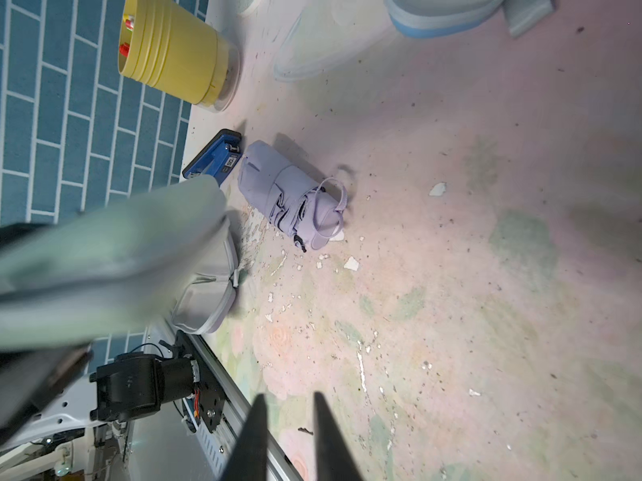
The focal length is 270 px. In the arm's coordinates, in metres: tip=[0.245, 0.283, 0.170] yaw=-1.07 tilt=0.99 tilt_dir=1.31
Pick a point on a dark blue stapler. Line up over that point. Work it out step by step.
Dark blue stapler: at (214, 160)
Spot straight below the gripper: (445, 346)
Gap right in the picture ≈ -0.309 m
Gap up in the picture ≈ 0.234 m
Picture right, in the arm's axes = (cos(yaw), sin(yaw)) = (cos(-1.07), sin(-1.07)) = (0.480, -0.877)
Picture up, in the arm's axes = (-sin(yaw), cos(yaw)) = (0.877, 0.480)
Move = gap right · picture right + gap up · picture up = -0.309 · (0.480, -0.877) + 0.234 · (0.877, 0.480) = (0.057, 0.383) m
Target = tip + move = (0.245, 0.283) + (0.057, 0.383) = (0.302, 0.666) m
Length of the move = √(0.057² + 0.383²) = 0.387 m
Lined up before moving (within 0.02 m)? 0.387 ≥ 0.02, so no
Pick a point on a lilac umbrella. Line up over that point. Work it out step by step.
Lilac umbrella: at (291, 195)
Spot straight below the gripper: (445, 346)
Gap right in the picture ≈ -0.124 m
Gap up in the picture ≈ 0.130 m
Picture right, in the arm's axes = (cos(yaw), sin(yaw)) = (cos(-1.07), sin(-1.07)) = (0.480, -0.877)
Picture up, in the arm's axes = (-sin(yaw), cos(yaw)) = (0.877, 0.480)
Move = gap right · picture right + gap up · picture up = -0.124 · (0.480, -0.877) + 0.130 · (0.877, 0.480) = (0.054, 0.171) m
Target = tip + move = (0.245, 0.283) + (0.054, 0.171) = (0.299, 0.454) m
Length of the move = √(0.054² + 0.171²) = 0.179 m
Lined up before moving (within 0.02 m)? 0.179 ≥ 0.02, so no
